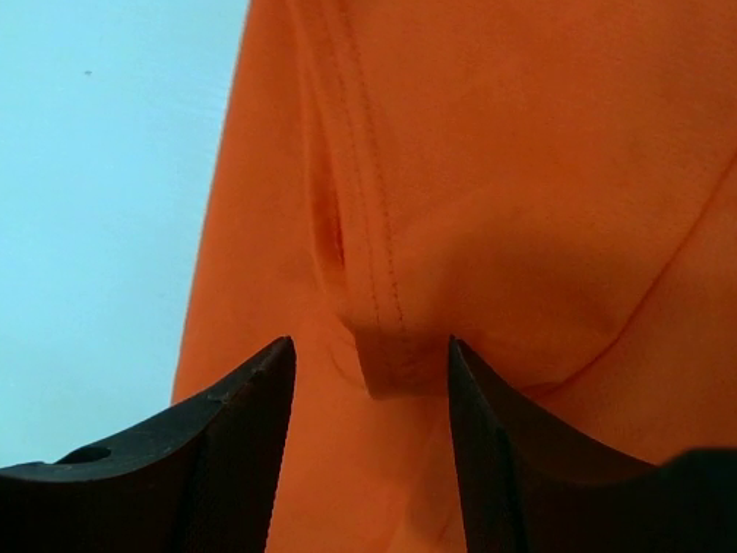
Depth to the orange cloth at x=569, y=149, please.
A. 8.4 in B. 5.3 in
B
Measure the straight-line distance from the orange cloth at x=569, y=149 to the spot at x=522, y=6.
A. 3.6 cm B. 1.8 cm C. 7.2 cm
A
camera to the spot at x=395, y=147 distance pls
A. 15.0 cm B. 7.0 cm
A
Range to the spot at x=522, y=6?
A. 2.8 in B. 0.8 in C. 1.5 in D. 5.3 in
D
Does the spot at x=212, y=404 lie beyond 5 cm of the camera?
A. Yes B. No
A
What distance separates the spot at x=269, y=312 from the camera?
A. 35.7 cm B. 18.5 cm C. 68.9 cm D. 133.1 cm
B
